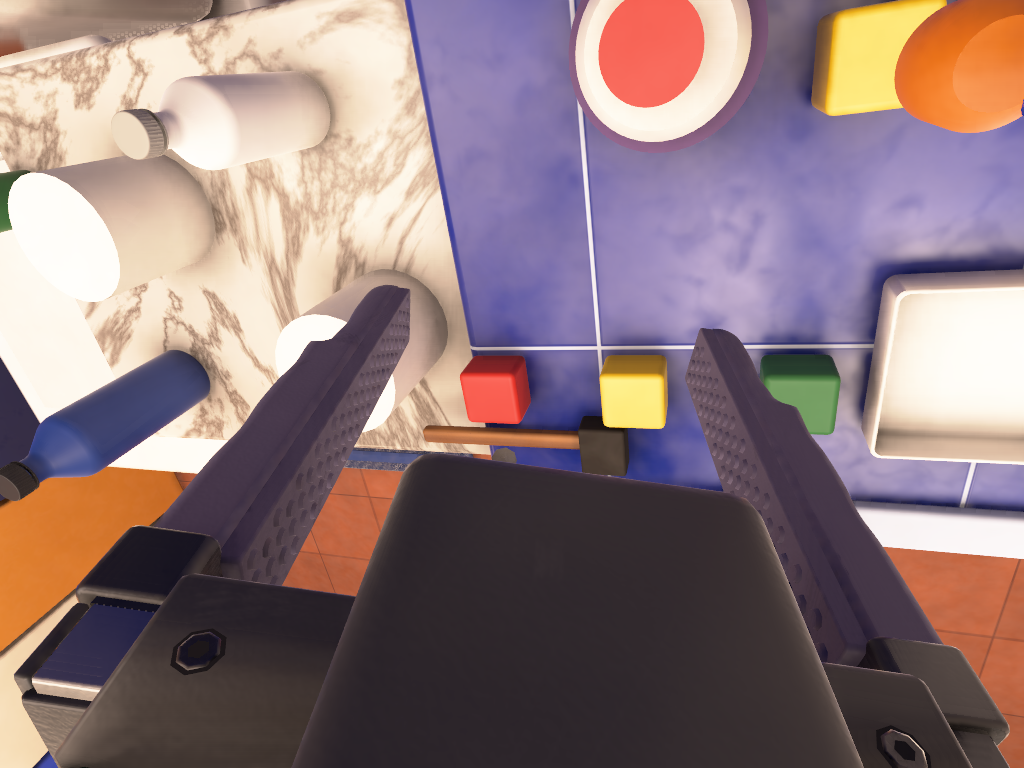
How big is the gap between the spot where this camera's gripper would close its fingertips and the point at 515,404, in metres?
0.328

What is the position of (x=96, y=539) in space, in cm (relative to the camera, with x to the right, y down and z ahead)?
(-137.3, 51.4, 193.0)

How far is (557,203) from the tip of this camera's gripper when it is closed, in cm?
30.1

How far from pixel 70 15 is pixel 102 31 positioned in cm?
16.1

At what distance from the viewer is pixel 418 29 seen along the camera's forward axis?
1.349 feet

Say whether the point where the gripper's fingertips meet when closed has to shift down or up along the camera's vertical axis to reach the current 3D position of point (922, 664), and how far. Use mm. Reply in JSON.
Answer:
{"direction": "down", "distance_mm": 50}

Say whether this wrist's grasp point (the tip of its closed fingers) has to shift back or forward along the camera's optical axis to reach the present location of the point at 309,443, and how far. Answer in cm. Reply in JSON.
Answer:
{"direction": "back", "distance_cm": 6.7}

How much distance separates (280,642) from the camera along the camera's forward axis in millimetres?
58

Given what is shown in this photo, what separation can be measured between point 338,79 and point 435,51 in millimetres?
114

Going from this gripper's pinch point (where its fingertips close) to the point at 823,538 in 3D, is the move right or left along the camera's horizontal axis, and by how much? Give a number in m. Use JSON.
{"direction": "right", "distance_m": 0.039}

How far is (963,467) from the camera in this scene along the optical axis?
450 millimetres

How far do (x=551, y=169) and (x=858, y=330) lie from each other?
25.2 cm

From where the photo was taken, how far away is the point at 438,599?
3.8 centimetres

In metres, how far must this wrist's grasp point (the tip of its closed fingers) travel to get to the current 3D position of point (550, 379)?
0.351

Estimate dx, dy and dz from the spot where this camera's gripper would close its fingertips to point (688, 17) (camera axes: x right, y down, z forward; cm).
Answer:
(6.5, -14.3, 8.2)

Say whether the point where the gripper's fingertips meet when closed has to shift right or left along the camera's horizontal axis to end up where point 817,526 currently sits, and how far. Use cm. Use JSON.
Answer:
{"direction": "right", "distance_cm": 3.9}

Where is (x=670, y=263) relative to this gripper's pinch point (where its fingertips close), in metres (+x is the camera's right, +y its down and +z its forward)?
(0.108, -0.076, 0.272)

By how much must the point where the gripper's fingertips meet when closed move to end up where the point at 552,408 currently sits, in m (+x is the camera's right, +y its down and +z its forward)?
(0.026, 0.037, 0.364)

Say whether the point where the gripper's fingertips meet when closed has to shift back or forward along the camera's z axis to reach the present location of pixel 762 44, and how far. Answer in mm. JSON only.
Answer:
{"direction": "forward", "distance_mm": 151}

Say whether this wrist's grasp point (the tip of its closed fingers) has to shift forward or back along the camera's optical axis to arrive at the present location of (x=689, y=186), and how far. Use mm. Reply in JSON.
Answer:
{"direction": "forward", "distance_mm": 242}
